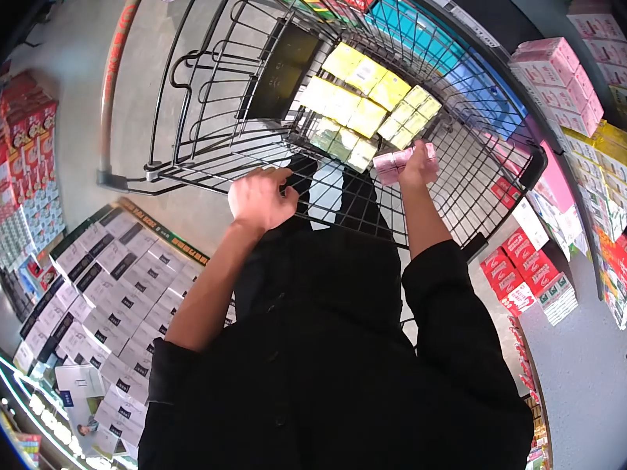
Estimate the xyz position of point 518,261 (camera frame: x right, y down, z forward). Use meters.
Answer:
(1.074, 0.136, 0.918)

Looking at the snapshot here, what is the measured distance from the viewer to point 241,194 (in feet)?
1.174

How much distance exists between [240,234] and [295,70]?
0.368 meters

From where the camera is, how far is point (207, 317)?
0.265m

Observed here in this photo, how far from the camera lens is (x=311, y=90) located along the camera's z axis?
49.7 cm

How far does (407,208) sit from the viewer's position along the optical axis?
1.363ft

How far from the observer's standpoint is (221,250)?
327mm

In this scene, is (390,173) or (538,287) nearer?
(390,173)

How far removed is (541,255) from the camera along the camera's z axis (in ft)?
2.624

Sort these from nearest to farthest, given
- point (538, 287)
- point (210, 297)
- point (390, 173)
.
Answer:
point (210, 297), point (390, 173), point (538, 287)

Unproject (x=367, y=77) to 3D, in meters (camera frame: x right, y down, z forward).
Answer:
(0.115, -0.355, 0.445)

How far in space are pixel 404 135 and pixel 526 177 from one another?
28.6cm

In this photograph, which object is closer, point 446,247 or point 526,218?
point 446,247

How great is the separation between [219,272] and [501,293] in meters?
1.301

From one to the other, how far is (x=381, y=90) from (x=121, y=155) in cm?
140.6

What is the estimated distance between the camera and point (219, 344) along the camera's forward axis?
279 mm

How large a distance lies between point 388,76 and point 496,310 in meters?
1.663

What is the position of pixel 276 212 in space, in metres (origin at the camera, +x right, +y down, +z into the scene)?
(-0.057, -0.034, 0.364)

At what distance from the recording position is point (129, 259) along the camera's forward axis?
114.9 cm

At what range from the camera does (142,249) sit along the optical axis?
4.007 ft

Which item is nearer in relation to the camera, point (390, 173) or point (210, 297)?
point (210, 297)

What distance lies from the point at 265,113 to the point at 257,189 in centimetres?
22.6

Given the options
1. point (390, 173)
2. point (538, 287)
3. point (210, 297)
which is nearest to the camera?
point (210, 297)
